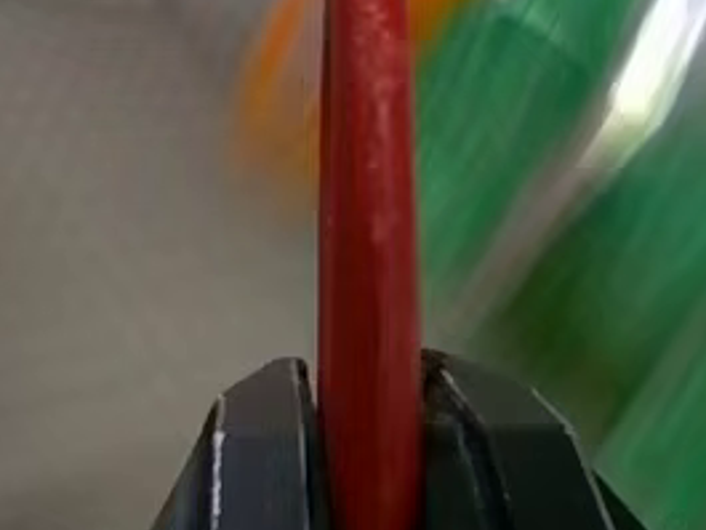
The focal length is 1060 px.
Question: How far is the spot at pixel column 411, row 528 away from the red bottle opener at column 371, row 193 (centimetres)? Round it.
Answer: 2 centimetres

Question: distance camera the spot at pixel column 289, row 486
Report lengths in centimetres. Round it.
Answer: 7 centimetres

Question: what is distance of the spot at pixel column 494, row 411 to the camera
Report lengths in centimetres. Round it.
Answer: 8 centimetres

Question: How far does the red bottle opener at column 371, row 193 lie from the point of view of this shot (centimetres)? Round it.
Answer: 7 centimetres

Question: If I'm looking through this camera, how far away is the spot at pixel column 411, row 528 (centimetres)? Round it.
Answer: 7 centimetres

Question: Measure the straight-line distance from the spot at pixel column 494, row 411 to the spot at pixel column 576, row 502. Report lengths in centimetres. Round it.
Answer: 1 centimetre

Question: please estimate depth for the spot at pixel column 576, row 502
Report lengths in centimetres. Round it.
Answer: 7 centimetres

